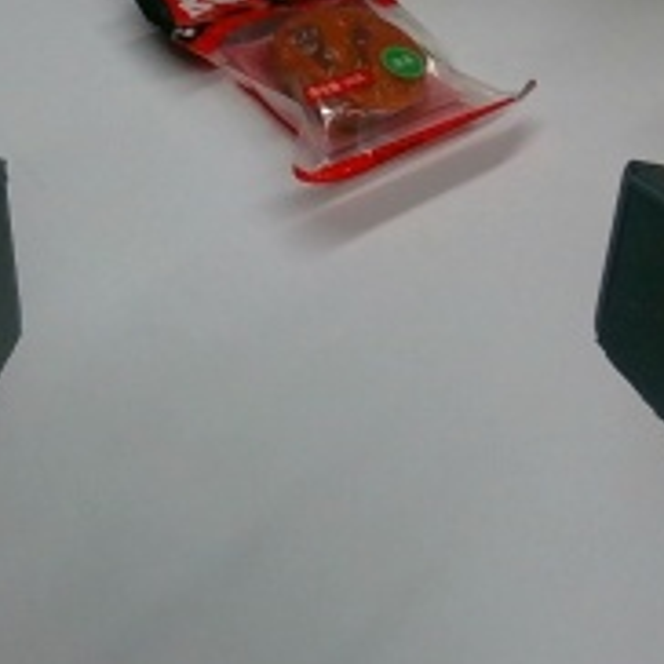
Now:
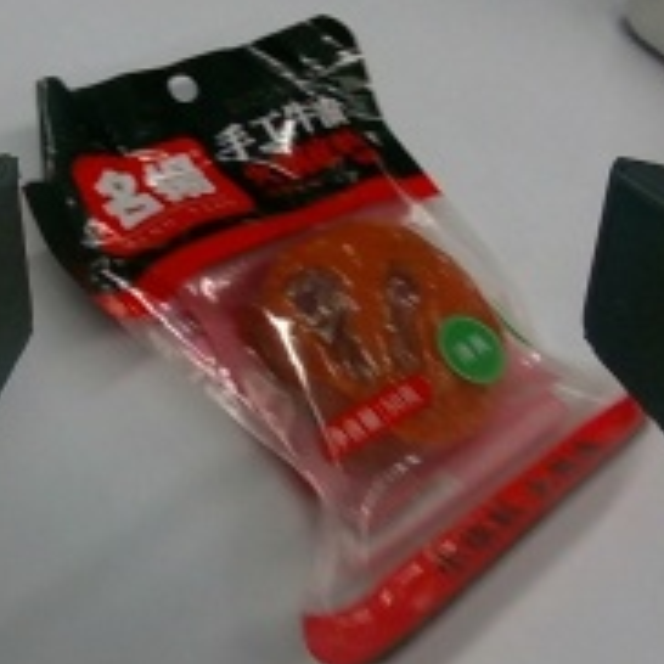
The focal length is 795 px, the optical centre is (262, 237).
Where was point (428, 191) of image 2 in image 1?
[389, 1]
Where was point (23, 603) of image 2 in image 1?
[142, 179]
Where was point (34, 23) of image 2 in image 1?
out of view
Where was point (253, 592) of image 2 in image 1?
[270, 183]
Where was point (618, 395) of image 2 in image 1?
[507, 98]
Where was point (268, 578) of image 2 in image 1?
[279, 178]
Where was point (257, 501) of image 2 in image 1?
[273, 147]
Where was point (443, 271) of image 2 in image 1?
[388, 28]
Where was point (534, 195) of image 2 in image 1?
[472, 11]
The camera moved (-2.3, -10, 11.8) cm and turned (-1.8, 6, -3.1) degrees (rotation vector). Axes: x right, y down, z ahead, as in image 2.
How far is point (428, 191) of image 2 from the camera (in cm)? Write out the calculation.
Match in image 1: (389, 1)
Lens distortion: small
Without the rotation = (389, 1) rotated by (1.8, -6, 3.1) degrees = (319, -18)
Parallax in y = -18 - 191 = -209 px
Pixels from centre = -18 - 237 = -255 px
Depth = (focal length * move down - pixels from centre * move ahead) / parallax = (795 * (-10) - (-255) * 11.8) / (-209) = (-7950 - (-3009)) / (-209) = -4941 / (-209) = 23.6 cm
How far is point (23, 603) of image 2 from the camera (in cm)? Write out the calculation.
Match in image 1: (142, 179)
Lens distortion: small
Without the rotation = (142, 179) rotated by (1.8, -6, 3.1) degrees = (59, 143)
Parallax in y = 143 - 603 = -460 px
Pixels from centre = 143 - 237 = -94 px
Depth = (focal length * move down - pixels from centre * move ahead) / parallax = (795 * (-10) - (-94) * 11.8) / (-460) = (-7950 - (-1109.2)) / (-460) = -6840.8 / (-460) = 14.9 cm
